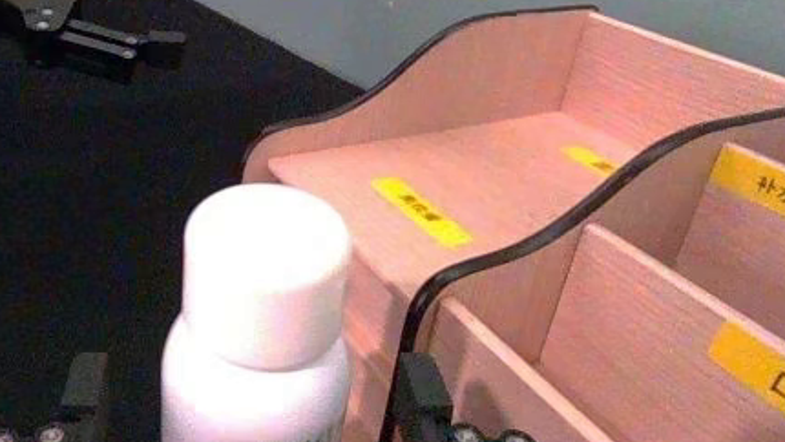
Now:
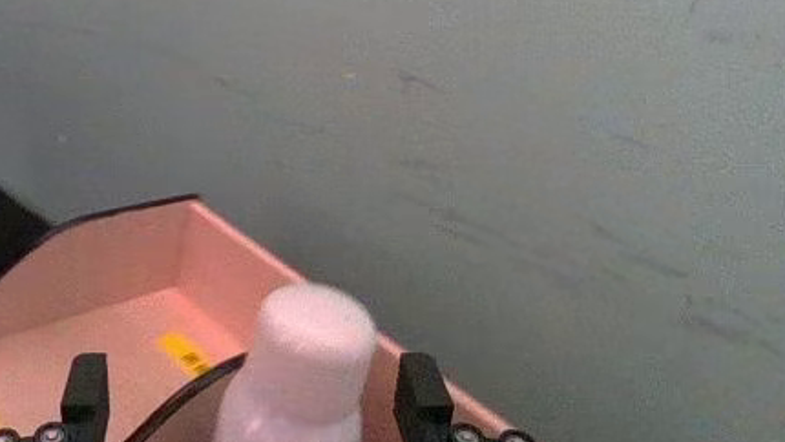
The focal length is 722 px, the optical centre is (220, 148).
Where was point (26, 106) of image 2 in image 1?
out of view
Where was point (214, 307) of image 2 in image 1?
[616, 124]
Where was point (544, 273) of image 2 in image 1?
out of view
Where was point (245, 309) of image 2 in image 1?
[664, 118]
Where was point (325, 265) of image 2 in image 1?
hidden
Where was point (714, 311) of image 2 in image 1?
out of view
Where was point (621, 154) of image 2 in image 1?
out of view
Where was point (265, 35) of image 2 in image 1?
out of view
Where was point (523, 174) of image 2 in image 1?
out of view
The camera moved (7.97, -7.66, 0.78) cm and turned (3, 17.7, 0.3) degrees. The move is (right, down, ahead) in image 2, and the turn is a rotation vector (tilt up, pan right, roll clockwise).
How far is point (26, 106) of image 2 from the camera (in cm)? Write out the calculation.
In image 1: out of view, so can't triangulate
Estimated depth ≈ 60.7 cm
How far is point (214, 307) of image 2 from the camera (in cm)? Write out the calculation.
In image 1: (616, 124)
Lens distortion: small
Without the rotation = (616, 124) rotated by (-3, -17.7, -0.3) degrees = (361, 161)
Disparity in x = 361 - 214 = 147 px
Pixels from centre = 361 - 220 = 141 px
Depth = (focal length · move right - pixels from centre · move ahead) / disparity = (722 · 7.97 - 141 · 0.78) / 147 = (5754.34 - 109.98) / 147 = 5644.36 / 147 = 38.4 cm
